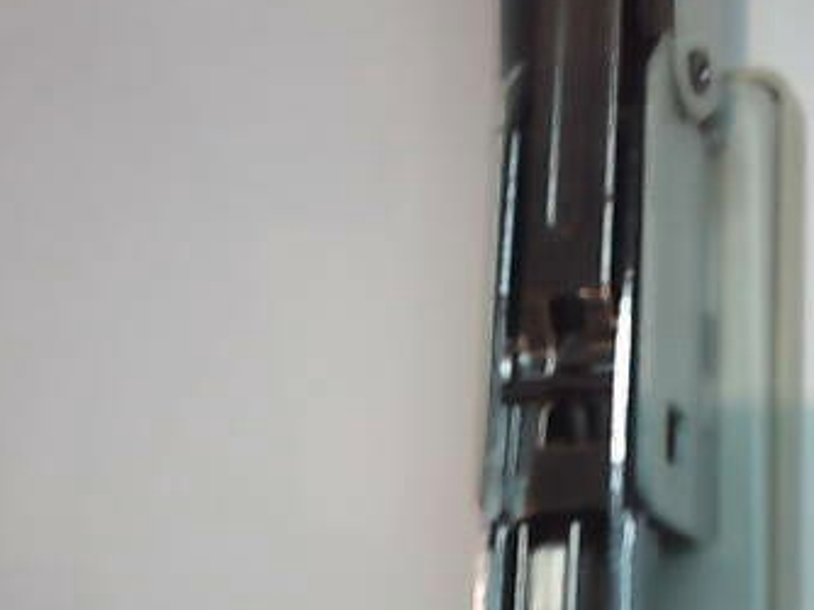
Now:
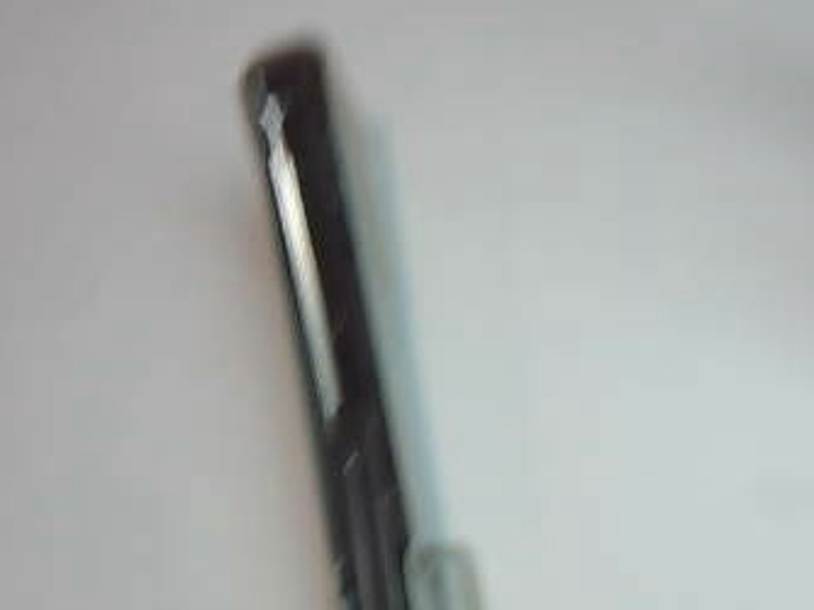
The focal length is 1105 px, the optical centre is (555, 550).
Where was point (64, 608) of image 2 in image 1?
[30, 310]
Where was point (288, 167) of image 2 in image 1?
out of view
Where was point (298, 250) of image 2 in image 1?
out of view
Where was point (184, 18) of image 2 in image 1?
out of view
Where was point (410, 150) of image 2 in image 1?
out of view
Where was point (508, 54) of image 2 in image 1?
out of view
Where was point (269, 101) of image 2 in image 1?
out of view
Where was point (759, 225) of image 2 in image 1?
out of view
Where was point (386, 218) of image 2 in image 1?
out of view
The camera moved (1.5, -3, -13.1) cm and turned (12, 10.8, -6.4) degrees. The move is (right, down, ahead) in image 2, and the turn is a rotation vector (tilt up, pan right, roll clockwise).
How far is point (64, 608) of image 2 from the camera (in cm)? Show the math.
Match in image 1: (30, 310)
Lens distortion: small
With the camera's turn undone = (30, 310) rotated by (-12, -10.8, 6.4) degrees = (-211, 458)
Disparity in x = -211 - 64 = -275 px
Pixels from centre = -211 - 555 = -766 px
Depth = (focal length * move right - pixels from centre * move ahead) / disparity = (1105 * 1.5 - (-766) * (-13.1)) / (-275) = (1657.5 - 10034.6) / (-275) = -8377.1 / (-275) = 30.5 cm
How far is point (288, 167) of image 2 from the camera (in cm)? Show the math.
Match in image 1: out of view, so can't triangulate
Depth: about 28.4 cm
